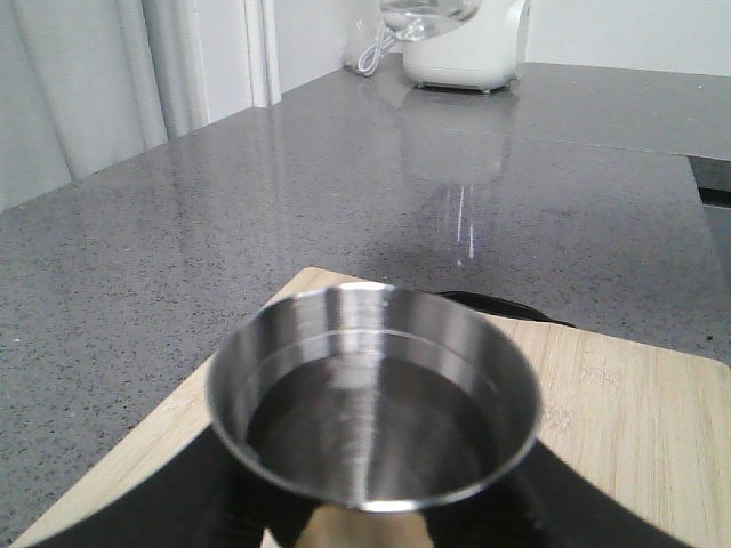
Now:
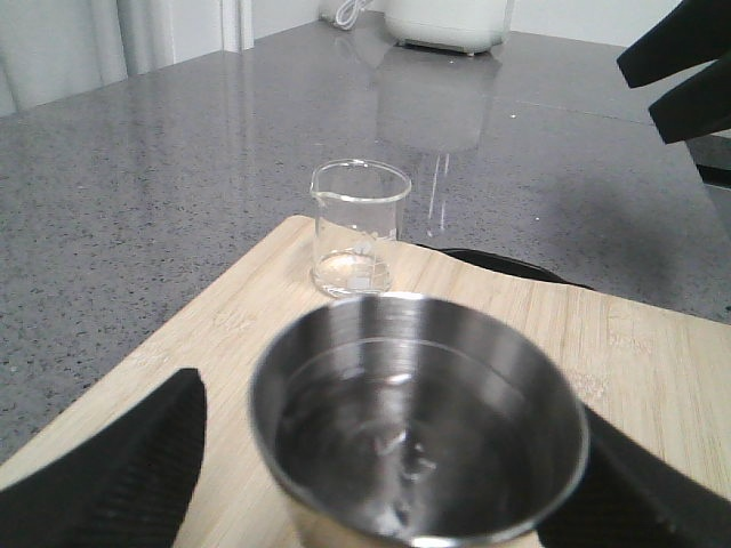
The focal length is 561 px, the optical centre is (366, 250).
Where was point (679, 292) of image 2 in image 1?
[662, 324]
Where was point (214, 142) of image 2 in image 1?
[242, 199]
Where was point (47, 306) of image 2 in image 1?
[99, 359]
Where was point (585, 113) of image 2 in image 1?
[594, 145]
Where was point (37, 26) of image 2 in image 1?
[88, 106]
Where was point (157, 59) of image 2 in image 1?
[193, 122]
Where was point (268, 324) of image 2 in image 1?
hidden
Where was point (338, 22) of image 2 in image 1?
[360, 69]
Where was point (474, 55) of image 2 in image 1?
[490, 92]
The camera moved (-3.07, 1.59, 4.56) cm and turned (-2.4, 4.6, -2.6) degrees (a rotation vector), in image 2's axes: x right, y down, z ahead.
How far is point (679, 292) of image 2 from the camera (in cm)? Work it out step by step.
In image 1: (662, 324)
Lens distortion: small
Without the rotation = (662, 324) rotated by (2.4, -4.6, 2.6) degrees = (602, 310)
Shift in x = 602 − 679 = -77 px
Pixels from centre = 602 − 366 = 236 px
Depth = (focal length × move right − pixels from centre × move ahead) / shift = (561 × (-3.07) − 236 × 4.56) / (-77) = (-1722.27 − 1076.16) / (-77) = -2798.43 / (-77) = 36.3 cm
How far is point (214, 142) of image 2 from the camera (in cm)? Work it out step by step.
In image 1: (242, 199)
Lens distortion: small
Without the rotation = (242, 199) rotated by (2.4, -4.6, 2.6) degrees = (196, 167)
Shift in y = 167 − 142 = 25 px
Pixels from centre = 167 − 250 = -83 px
Depth = (focal length × move down − pixels from centre × move ahead) / shift = (561 × 1.59 − (-83) × 4.56) / 25 = (891.99 − (-378.48)) / 25 = 1270.47 / 25 = 50.8 cm
